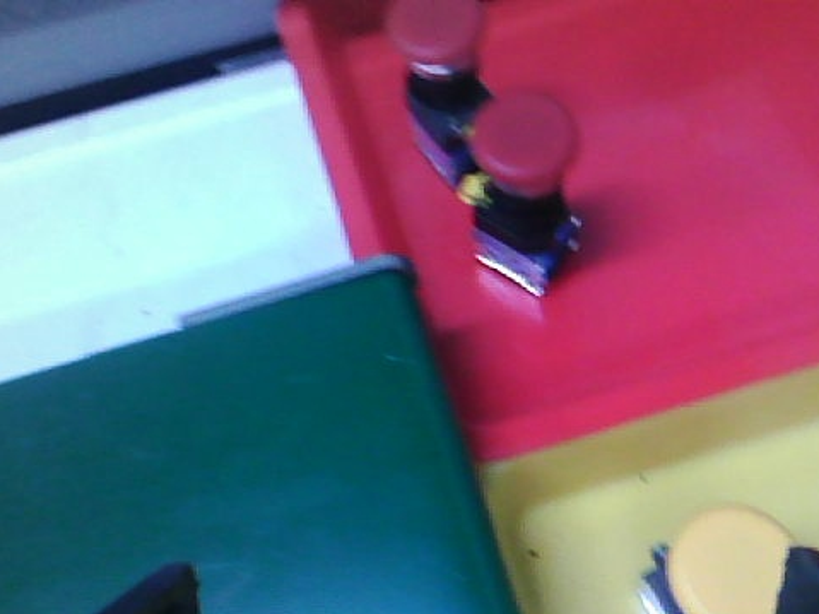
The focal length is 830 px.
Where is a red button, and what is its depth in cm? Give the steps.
Pixel: (525, 132)
Endpoints: (476, 121), (570, 161)
Span in the image = √((570 − 476)² + (161 − 121)²) = 102 px
True span ≈ 3.7 cm
Distance = focal length × true span ÷ span in the image = 830 × 3.7 ÷ 102 = 30.1 cm
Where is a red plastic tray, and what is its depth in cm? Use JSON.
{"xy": [802, 187], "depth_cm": 37.4}
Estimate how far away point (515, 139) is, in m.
0.30
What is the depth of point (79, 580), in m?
0.26
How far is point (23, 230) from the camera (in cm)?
39.9
